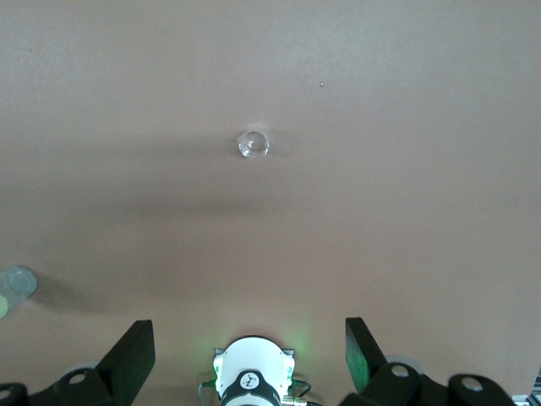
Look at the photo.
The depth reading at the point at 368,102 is 59.0 cm.
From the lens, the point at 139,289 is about 72.1 cm away.
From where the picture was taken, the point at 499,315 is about 74.0 cm away.
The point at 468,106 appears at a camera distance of 59.3 cm.
